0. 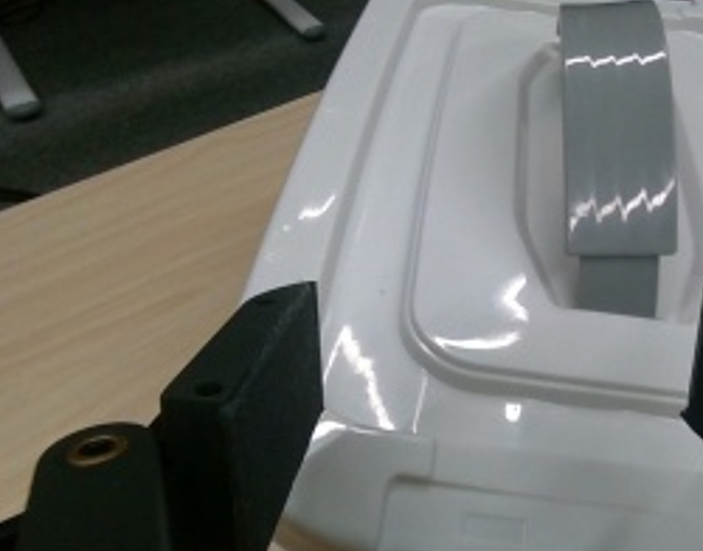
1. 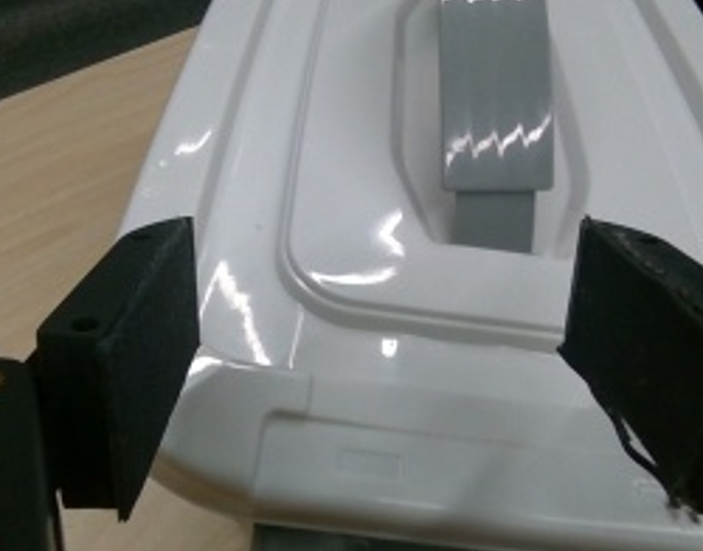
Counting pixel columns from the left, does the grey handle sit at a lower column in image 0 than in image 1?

No.

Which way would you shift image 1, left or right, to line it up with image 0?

Right.

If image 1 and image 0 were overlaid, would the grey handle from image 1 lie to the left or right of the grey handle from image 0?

Left.

